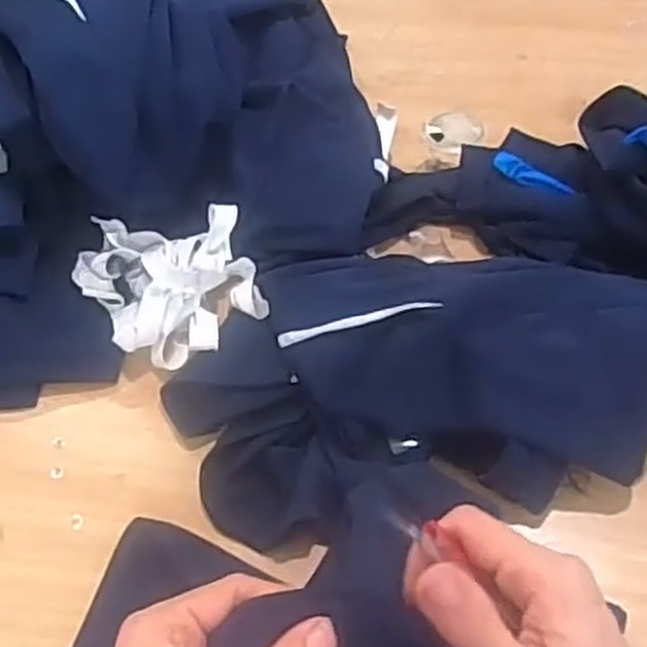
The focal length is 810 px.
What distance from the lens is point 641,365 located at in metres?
0.56

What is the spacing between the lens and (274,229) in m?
0.69

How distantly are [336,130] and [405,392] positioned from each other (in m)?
0.25

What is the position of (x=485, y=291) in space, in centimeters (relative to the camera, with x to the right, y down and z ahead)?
(12.1, -2.5, 60.6)

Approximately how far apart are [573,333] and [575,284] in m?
0.05

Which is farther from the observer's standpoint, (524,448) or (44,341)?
(44,341)

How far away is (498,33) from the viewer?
0.90 metres

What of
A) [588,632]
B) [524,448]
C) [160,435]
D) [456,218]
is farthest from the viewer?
[456,218]

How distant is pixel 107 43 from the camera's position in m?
0.59

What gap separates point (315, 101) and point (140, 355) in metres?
0.27

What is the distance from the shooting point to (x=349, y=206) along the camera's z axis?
0.69m

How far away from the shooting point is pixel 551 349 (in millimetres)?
573

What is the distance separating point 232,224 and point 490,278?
216 mm

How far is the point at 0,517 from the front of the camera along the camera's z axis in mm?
605

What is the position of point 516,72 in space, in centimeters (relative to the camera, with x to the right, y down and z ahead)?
(20.8, -27.1, 85.9)

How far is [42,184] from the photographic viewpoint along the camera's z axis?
65.3cm

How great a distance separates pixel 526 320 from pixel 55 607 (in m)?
0.39

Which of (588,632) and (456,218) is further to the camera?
(456,218)

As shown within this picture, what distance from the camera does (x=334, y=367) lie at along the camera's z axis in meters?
0.62

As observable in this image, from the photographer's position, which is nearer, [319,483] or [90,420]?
[319,483]

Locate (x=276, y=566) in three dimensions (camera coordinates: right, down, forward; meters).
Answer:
(-0.033, 0.167, 0.567)

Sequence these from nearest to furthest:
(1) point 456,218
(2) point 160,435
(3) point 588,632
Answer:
(3) point 588,632
(2) point 160,435
(1) point 456,218

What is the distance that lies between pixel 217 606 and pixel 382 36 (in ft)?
2.38
